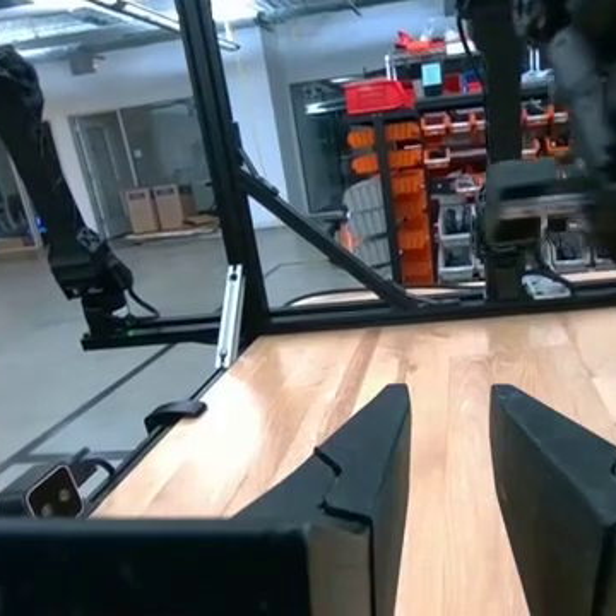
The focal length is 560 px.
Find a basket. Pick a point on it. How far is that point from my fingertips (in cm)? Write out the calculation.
Where the fingertips would meet: pixel (444, 405), depth ≈ 10.9 cm
Basket: pixel (377, 94), depth ≈ 264.6 cm
Ahead = object depth - fingertip depth = 264.6 - 10.9 = 253.7 cm
Right of the fingertips ≈ -7.5 cm
Down from the fingertips ≈ -104.7 cm
Total distance = √(ahead² + right² + down²) = √(253.7² + (-7.5)² + (-104.7)²) = 274.6 cm
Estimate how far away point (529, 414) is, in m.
0.090
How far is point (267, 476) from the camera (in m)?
0.451
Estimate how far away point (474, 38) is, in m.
0.596
